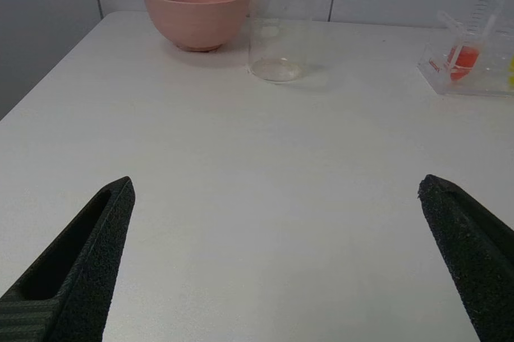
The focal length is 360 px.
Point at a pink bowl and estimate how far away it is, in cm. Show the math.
Location: (200, 24)
Edges: (155, 25), (241, 25)
Size in the image = 241 − 155 = 86 px
Physical size ≈ 11.4 cm
Depth = focal length × physical size ÷ size in the image = 360 × 11.4 ÷ 86 = 47.7 cm
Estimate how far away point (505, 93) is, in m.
0.45
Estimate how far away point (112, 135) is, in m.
0.36
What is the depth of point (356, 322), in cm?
23.0
